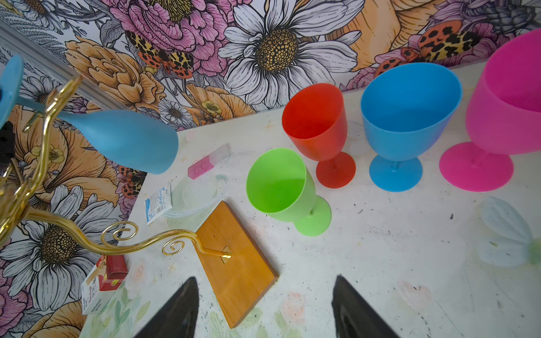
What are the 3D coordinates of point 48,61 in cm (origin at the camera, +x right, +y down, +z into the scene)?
(-61.7, -30.6, 53.8)

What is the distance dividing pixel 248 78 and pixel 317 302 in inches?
18.80

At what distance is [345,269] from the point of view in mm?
305

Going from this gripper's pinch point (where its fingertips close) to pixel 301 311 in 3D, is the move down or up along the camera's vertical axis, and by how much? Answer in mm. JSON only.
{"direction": "down", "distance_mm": 158}

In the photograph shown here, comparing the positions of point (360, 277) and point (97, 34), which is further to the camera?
point (97, 34)

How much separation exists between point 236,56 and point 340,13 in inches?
8.89

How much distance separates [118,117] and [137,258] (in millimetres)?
470

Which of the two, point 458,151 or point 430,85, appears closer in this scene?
point 430,85

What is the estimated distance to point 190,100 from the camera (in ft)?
2.005

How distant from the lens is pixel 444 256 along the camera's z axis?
0.841 feet

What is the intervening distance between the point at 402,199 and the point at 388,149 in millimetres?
130

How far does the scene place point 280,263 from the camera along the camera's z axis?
35.9 centimetres

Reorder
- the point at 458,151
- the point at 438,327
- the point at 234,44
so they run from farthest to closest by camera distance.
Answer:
the point at 234,44 → the point at 458,151 → the point at 438,327

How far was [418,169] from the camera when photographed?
0.306 metres

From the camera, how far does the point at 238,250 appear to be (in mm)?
390

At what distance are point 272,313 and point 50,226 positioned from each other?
66.0 cm

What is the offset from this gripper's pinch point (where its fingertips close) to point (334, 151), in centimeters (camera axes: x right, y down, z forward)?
(9.6, -8.3, 16.9)

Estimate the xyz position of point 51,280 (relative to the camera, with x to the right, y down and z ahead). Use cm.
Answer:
(-60.5, 27.3, 53.3)

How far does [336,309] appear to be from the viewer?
0.089m

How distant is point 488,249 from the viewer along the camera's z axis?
0.240 meters

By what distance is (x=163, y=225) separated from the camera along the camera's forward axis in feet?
1.868

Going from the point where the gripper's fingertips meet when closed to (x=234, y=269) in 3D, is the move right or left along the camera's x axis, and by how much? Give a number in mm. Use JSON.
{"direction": "left", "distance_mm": 63}

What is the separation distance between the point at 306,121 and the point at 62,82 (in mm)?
758

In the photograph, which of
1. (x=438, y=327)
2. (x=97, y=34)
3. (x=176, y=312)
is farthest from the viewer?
(x=97, y=34)

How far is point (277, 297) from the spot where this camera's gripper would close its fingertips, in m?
0.288

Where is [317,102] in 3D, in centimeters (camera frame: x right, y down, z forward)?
(7.5, -10.1, 27.4)

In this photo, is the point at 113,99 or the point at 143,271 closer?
the point at 143,271
